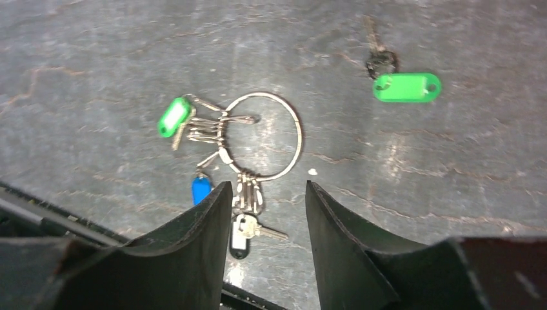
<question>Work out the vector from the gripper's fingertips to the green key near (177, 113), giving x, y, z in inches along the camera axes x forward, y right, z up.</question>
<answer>(5.2, -3.7, 2.4)</answer>
